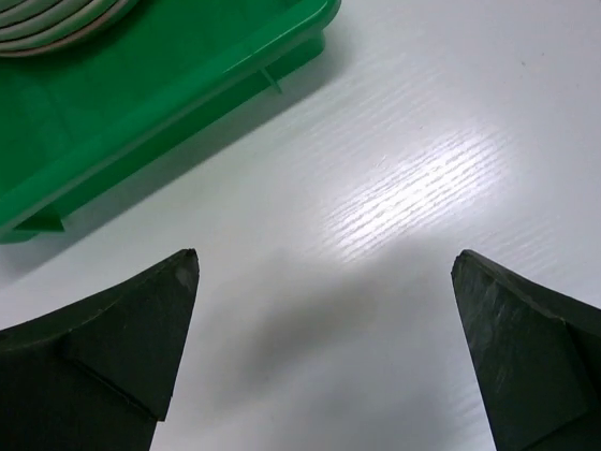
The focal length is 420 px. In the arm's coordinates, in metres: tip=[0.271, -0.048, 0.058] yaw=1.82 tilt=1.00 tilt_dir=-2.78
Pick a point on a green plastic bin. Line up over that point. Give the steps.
Green plastic bin: pixel (237, 10)
Spot straight below the gripper: (351, 258)
Offset right in the picture: about -0.063 m
Offset up in the picture: about 0.142 m
Picture right, in the arm's axes = (cos(yaw), sin(yaw)) = (cos(1.82), sin(1.82)) = (-0.247, 0.969)
Picture up, in the arm's axes = (-sin(yaw), cos(yaw)) = (-0.969, -0.247)
Move = offset right * picture right + offset up * picture up = -0.063 * (-0.247, 0.969) + 0.142 * (-0.969, -0.247) = (-0.122, -0.096) m
New position = tip + move = (0.271, -0.048) + (-0.122, -0.096) = (0.149, -0.144) m
Length of the move = sqrt((-0.122)^2 + (-0.096)^2) = 0.155 m
Already lined up (within 0.02 m)? 0.155 >= 0.02, so no
